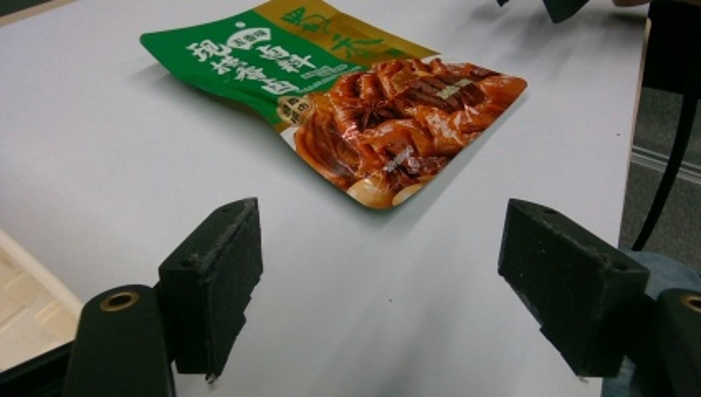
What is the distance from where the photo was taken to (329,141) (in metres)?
0.203

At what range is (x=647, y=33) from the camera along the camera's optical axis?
1.058 ft

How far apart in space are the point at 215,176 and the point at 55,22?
281 millimetres

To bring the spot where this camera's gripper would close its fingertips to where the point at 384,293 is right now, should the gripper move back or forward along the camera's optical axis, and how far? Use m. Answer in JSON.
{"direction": "forward", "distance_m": 0.045}

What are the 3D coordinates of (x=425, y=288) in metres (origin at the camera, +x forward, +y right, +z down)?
(0.160, 0.034, 0.040)

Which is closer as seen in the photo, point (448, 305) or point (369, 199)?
point (448, 305)

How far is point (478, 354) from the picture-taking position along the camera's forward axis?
5.59 inches

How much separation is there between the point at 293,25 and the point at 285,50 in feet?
0.128

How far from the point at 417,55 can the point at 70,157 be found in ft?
0.816

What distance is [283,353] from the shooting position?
0.142 m

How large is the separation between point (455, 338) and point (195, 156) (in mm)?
173

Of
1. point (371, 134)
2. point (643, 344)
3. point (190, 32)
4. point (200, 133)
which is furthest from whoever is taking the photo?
point (190, 32)

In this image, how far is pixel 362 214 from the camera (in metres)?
0.188

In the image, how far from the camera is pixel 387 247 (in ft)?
0.573

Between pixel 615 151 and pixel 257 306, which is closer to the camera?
pixel 257 306

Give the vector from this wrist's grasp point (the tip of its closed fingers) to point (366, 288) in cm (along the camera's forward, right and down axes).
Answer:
(4.7, -0.3, 3.3)

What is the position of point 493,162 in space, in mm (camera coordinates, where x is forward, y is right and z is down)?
(212, 84, -21)

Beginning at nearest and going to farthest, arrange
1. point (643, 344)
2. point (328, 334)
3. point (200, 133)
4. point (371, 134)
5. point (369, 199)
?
point (643, 344), point (328, 334), point (369, 199), point (371, 134), point (200, 133)

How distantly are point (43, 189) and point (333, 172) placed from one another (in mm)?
161

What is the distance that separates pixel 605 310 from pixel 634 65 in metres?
0.310

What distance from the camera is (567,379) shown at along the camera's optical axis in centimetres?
13.7

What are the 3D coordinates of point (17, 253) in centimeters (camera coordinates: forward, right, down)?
(16.8, -15.7, 2.6)

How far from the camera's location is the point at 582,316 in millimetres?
73

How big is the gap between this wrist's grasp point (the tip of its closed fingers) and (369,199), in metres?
0.066

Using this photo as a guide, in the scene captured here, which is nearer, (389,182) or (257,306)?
(257,306)

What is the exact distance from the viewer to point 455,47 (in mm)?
302

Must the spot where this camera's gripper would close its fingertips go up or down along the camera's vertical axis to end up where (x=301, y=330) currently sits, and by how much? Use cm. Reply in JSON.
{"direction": "down", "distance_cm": 4.7}
